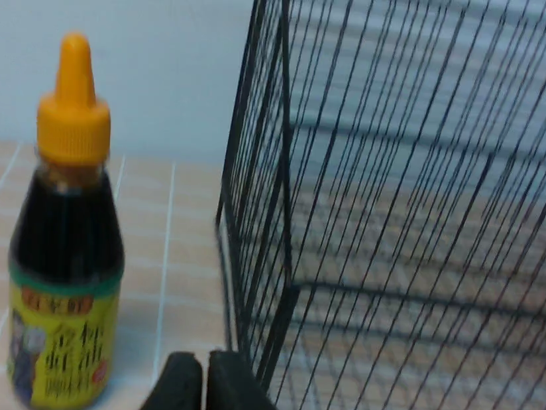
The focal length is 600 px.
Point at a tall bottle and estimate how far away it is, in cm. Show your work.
Position in the image: (65, 256)
Endpoints: (18, 222), (118, 223)
Size in the image = sqrt((118 - 18)^2 + (223 - 222)^2) = 100 px
Actual size: about 4.6 cm
Distance = focal length * actual size / size in the image = 600 * 4.6 / 100 = 27.6 cm
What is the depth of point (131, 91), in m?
0.559
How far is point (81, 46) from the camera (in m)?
0.237
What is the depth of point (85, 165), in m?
0.256
